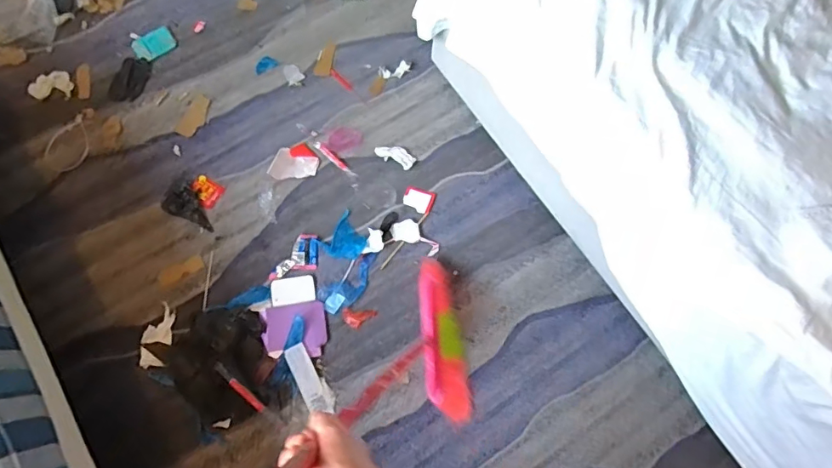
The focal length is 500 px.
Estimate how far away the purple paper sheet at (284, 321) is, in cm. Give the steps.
Edges: (262, 336), (329, 336)
Actual size ≈ 15.2 cm
Size in pixels = 329 − 262 = 67 px
Depth = focal length × actual size / size in pixels = 500 × 15.2 / 67 = 113.4 cm
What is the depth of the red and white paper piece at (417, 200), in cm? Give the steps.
Edges: (403, 195), (433, 205)
Actual size ≈ 8.0 cm
Size in pixels = √((433 − 403)² + (205 − 195)²) = 32 px
Depth = focal length × actual size / size in pixels = 500 × 8.0 / 32 = 125.0 cm
